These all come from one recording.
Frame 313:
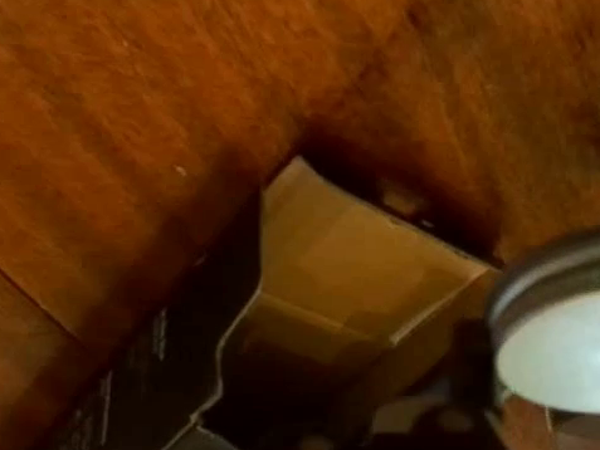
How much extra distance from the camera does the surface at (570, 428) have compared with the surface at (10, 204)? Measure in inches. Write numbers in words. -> Two inches
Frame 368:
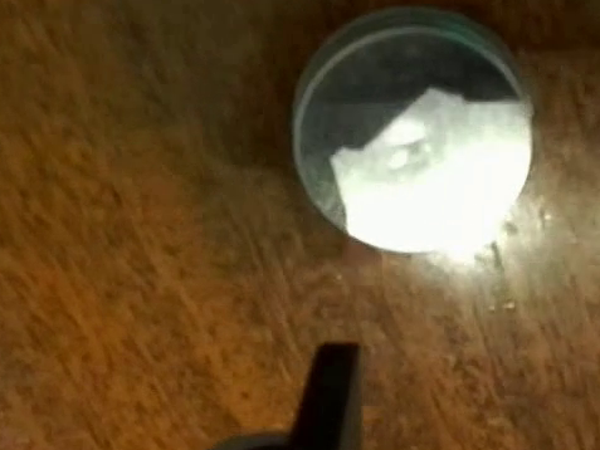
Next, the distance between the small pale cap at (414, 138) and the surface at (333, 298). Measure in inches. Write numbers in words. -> Two inches
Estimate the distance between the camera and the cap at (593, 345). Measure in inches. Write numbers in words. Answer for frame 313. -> Five inches
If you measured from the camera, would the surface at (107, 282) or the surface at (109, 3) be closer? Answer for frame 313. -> The surface at (109, 3)
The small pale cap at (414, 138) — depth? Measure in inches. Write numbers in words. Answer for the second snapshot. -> Six inches
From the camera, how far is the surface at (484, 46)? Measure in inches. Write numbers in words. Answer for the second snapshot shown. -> Six inches
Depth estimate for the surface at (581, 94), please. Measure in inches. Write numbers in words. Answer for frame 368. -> Seven inches
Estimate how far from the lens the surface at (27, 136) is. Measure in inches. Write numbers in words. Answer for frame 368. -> Seven inches
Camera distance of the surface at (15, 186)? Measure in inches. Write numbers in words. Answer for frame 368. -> Seven inches
